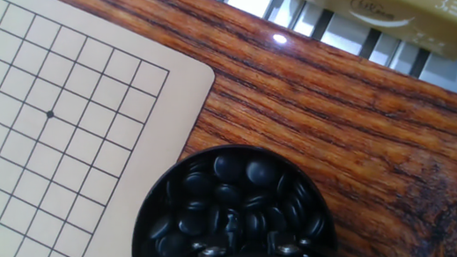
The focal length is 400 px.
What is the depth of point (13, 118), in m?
0.31
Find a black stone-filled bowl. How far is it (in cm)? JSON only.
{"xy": [234, 190], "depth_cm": 25.9}
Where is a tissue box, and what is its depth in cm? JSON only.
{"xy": [432, 10], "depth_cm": 25.3}
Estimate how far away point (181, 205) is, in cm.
26.1
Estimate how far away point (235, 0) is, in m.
0.32
